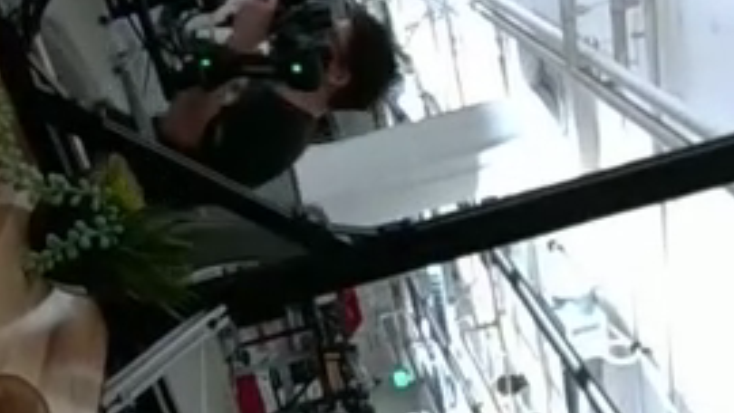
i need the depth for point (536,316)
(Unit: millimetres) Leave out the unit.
4436

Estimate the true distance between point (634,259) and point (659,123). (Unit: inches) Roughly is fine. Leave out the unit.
30

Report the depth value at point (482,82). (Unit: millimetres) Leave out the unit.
4630

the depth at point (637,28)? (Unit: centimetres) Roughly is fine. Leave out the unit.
407

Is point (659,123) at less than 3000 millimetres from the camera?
no

